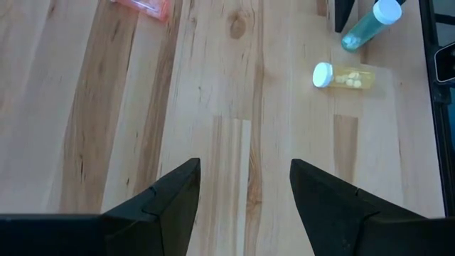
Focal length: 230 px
From which side should air be blown at the small white-capped medicine bottle located at <332, 75> to move it away from the photo's middle, right or left?
left
If the items were numbered upward starting from the bottom of the picture, which of the white cap located at <387, 11> or the small white-capped medicine bottle located at <332, 75> gets the larger number?
the white cap
Viewing this photo on a small screen that starts at the top and scrolls down, which of the small white-capped medicine bottle located at <332, 75> or the white cap located at <387, 11> comes into view first?
the white cap
